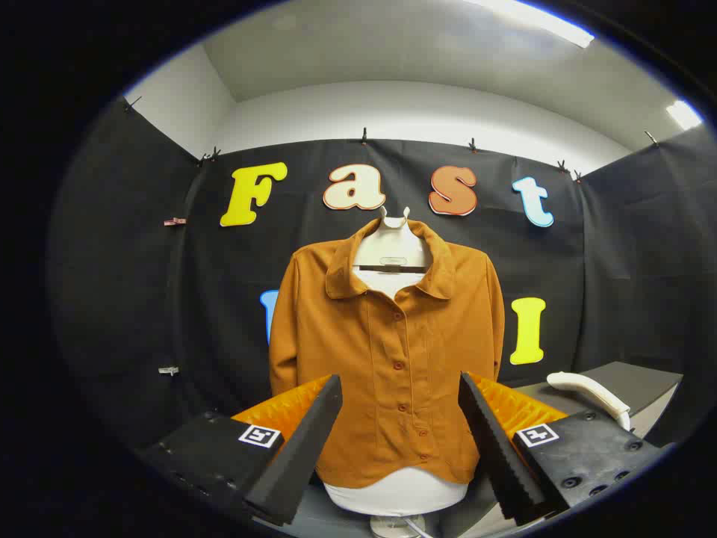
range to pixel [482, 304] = 39.8 centimetres.
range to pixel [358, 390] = 37.5 centimetres.
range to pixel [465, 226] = 88.8 centimetres.
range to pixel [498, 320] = 39.4 centimetres.
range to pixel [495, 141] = 99.6 centimetres.
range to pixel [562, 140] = 100.3 centimetres.
